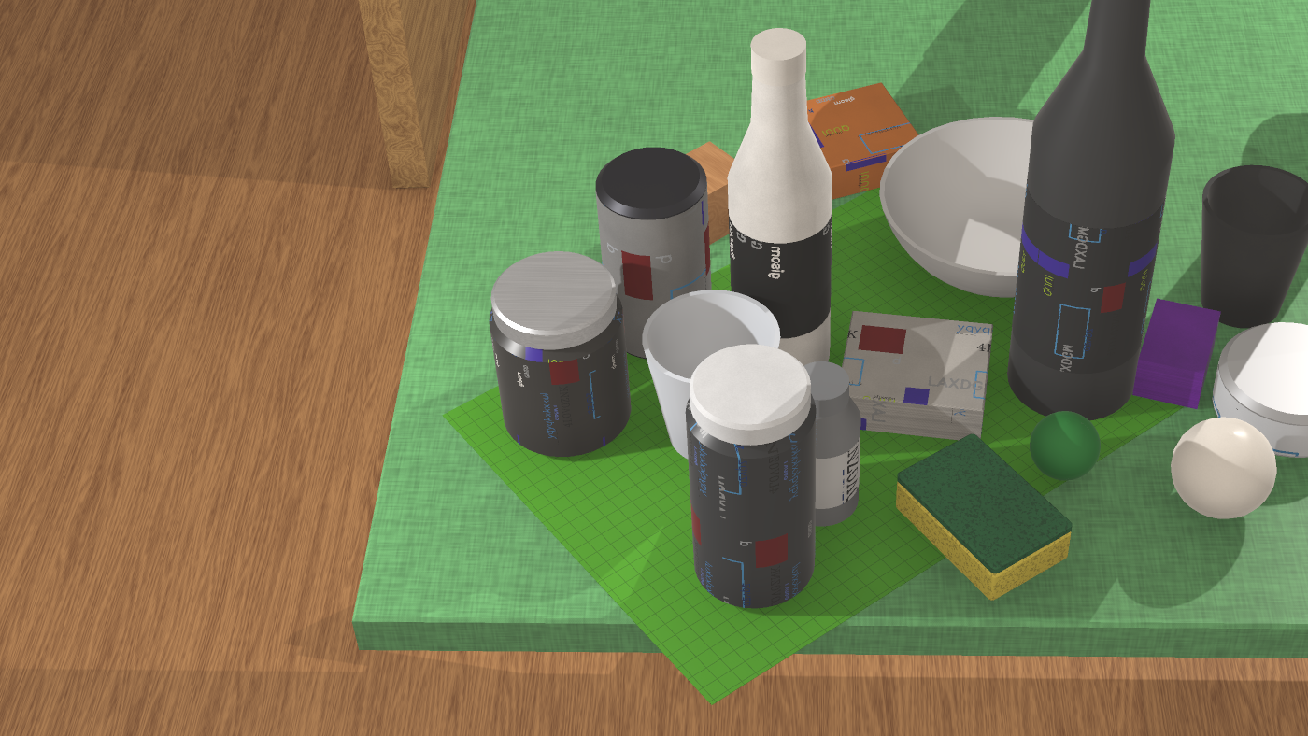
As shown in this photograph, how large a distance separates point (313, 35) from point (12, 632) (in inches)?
40.61

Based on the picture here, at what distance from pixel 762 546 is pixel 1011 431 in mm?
208

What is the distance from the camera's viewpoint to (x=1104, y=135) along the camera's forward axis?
103.9 centimetres

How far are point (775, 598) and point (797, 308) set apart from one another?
0.605ft

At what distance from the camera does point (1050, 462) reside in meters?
1.12

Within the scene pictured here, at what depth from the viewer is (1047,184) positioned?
3.514 ft

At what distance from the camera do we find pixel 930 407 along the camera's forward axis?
1.16 metres

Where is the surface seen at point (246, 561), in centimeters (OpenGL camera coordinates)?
(-41.7, -19.8, -202.9)

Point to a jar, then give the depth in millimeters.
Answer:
(560, 354), 1114 millimeters

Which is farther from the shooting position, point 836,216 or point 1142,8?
point 836,216

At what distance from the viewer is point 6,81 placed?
2.66 metres

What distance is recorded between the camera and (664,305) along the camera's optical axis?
1151 mm

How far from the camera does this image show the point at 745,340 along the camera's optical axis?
1.17 meters

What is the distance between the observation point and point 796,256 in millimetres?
1138

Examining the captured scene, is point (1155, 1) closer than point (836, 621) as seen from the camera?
No

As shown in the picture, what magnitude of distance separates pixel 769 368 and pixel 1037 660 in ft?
3.18

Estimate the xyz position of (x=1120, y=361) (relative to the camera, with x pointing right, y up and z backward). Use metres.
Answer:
(0.271, 0.004, -1.149)
